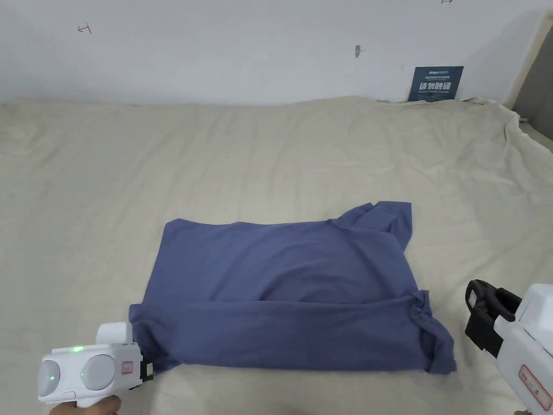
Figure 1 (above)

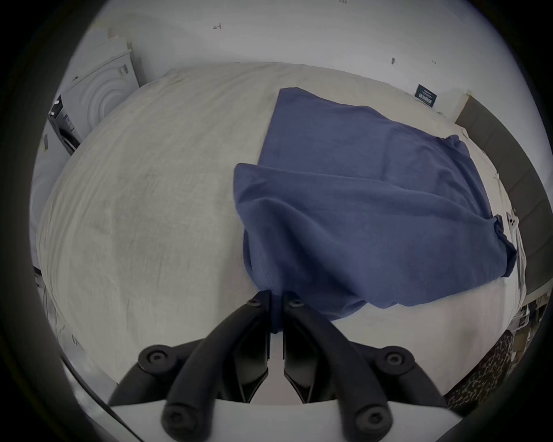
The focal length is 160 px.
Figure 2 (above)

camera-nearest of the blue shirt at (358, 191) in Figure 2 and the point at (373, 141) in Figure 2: the blue shirt at (358, 191) in Figure 2
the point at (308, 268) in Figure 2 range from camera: 0.120 m
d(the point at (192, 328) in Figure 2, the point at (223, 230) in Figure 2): 0.085 m
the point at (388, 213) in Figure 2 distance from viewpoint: 0.141 m
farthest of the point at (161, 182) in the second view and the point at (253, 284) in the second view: the point at (161, 182) in the second view
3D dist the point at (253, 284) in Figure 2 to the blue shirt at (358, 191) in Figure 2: 0.130 m
